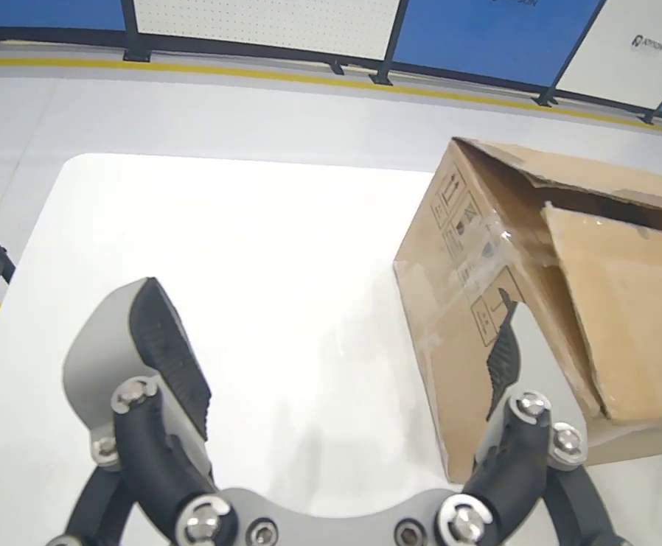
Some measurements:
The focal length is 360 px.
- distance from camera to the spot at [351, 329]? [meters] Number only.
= 0.351
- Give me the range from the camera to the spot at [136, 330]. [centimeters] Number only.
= 8.6
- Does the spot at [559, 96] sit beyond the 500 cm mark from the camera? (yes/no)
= No.
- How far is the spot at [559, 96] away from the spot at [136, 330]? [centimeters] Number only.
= 365.6
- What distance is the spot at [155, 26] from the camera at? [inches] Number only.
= 75.0
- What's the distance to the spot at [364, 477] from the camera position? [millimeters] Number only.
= 265
